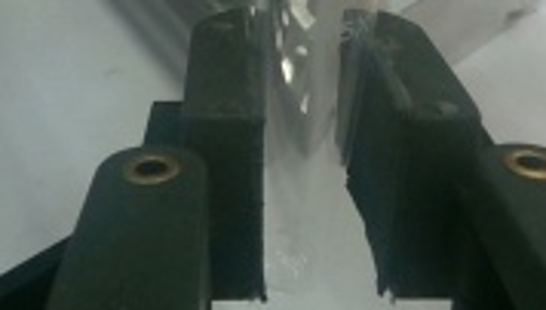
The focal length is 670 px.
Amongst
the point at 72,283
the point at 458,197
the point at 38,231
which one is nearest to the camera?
the point at 72,283

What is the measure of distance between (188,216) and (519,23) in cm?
19.5

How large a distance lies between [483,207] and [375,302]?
110 millimetres

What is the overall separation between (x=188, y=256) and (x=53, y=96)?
0.541 ft

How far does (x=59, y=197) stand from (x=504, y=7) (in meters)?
0.148

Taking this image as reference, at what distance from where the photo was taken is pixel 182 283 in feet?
0.189

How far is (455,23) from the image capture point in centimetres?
19.6

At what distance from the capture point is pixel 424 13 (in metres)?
0.180

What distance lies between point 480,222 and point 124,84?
0.161 meters

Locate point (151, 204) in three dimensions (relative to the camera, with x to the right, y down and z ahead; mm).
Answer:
(-12, 5, 67)

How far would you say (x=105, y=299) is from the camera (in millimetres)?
56

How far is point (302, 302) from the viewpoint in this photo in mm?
177

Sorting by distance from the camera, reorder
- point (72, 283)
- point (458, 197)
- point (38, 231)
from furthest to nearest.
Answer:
point (38, 231), point (458, 197), point (72, 283)

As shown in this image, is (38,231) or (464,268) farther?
(38,231)

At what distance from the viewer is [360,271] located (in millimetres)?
181

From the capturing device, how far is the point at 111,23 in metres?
0.228

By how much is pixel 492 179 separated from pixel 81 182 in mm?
146

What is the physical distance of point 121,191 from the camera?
2.68 inches

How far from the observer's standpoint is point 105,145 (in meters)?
0.201

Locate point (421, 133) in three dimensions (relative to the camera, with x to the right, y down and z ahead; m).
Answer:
(0.016, -0.002, 0.073)

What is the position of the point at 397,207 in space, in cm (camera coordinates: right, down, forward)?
(1.4, 0.6, 7.9)

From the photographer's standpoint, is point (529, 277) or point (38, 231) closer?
point (529, 277)
